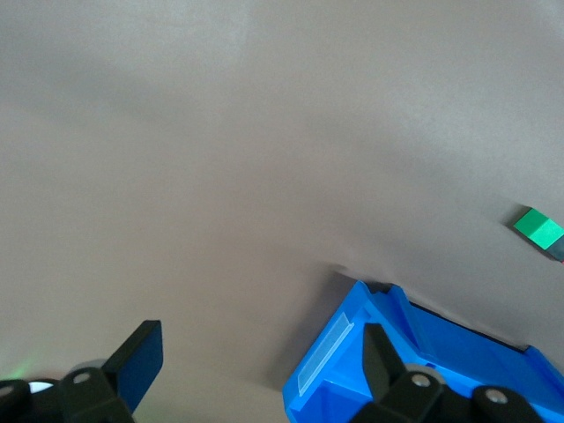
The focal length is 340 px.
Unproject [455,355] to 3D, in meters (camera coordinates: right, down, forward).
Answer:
(0.220, 0.181, 0.436)

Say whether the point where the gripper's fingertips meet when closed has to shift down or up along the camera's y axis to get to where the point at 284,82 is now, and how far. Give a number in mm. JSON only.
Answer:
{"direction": "up", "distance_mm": 223}

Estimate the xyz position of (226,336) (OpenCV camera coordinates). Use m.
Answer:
(-0.095, 0.202, 0.567)

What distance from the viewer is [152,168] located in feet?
1.518

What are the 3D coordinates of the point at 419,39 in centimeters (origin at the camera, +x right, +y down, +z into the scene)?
(15.6, -20.2, 38.9)

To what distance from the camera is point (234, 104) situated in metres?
0.426

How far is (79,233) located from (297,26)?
1.371ft

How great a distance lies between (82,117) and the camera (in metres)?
0.439

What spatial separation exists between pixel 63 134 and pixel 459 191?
0.535m

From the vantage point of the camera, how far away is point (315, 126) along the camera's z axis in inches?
17.01

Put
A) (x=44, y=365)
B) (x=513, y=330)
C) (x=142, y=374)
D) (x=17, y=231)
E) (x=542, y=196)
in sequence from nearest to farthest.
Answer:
(x=142, y=374) < (x=542, y=196) < (x=17, y=231) < (x=513, y=330) < (x=44, y=365)

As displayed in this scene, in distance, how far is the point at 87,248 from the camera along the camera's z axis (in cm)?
51.3

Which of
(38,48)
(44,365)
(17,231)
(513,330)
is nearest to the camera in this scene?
(38,48)

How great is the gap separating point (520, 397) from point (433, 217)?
406 millimetres

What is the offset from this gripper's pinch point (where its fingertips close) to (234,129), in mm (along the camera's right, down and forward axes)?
(-53, -172, 273)

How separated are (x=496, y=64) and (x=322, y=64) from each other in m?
0.204

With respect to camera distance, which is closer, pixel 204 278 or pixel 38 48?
pixel 38 48

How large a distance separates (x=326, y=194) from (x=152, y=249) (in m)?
0.271

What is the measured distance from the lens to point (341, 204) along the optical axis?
0.472m

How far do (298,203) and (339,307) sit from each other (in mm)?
164

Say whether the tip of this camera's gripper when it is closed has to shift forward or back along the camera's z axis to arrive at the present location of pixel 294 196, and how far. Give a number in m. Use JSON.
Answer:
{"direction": "forward", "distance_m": 0.305}

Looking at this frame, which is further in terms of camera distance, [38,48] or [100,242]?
[100,242]

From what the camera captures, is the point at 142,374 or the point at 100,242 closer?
the point at 142,374

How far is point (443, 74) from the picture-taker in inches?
15.84

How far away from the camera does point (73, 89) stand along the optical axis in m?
0.427

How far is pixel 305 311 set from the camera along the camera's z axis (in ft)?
1.781

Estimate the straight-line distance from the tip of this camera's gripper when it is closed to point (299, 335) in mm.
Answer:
421
